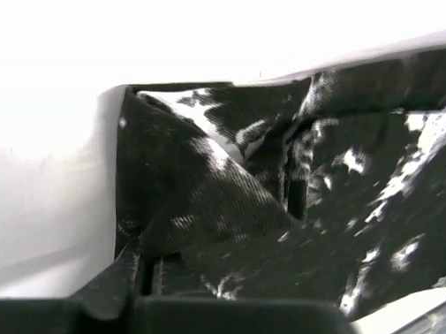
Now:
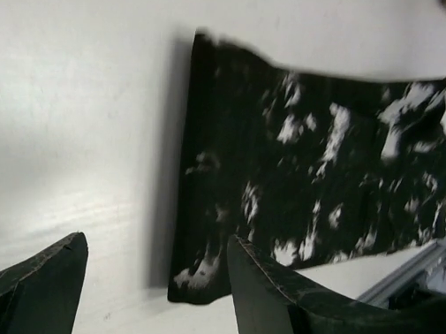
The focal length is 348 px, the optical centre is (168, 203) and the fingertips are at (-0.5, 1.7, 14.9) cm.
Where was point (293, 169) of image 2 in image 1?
[316, 234]
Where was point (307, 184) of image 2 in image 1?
[346, 240]
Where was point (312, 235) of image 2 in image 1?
[355, 290]
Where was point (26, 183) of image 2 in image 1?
out of view
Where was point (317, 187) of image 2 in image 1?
[369, 235]
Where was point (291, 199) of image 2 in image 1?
[309, 267]
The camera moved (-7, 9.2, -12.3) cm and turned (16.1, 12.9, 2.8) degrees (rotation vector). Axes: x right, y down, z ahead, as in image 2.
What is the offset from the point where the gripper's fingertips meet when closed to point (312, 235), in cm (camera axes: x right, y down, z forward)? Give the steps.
Match in image 1: (355, 290)
Lens distortion: small
Corrected for the turn = (355, 290) rotated by (-16.1, -12.9, -2.8) degrees = (284, 383)
Disparity in y = 383 - 235 = 148 px
Pixels from centre = 383 - 203 = 180 px
Depth = (focal length * move down - pixels from centre * move ahead) / disparity = (348 * 9.2 - 180 * (-12.3)) / 148 = (3201.6 - (-2214)) / 148 = 5415.6 / 148 = 36.6 cm
Right of the camera = (x - centre x) * depth / focal length = (312 - 168) * 36.6 / 348 = 15.1 cm
Down from the camera = (y - centre y) * depth / focal length = (235 - 203) * 36.6 / 348 = 3.4 cm
Offset = (right, down, depth) - fingertips = (15.1, 3.4, 36.6) - (-0.5, 1.7, 14.9) = (15.6, 1.7, 21.7) cm
Would the fingertips close on that exact spot? no
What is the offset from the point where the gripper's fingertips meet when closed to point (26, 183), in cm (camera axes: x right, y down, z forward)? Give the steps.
Match in image 1: out of view, so can't triangulate
Depth ≈ 18.2 cm
Right of the camera = (x - centre x) * depth / focal length = (26 - 168) * 18.2 / 348 = -7.4 cm
Down from the camera = (y - centre y) * depth / focal length = (183 - 203) * 18.2 / 348 = -1.0 cm
Offset = (right, down, depth) - fingertips = (-7.4, -1.0, 18.2) - (-0.5, 1.7, 14.9) = (-6.9, -2.7, 3.3) cm
Would the fingertips close on that exact spot? no
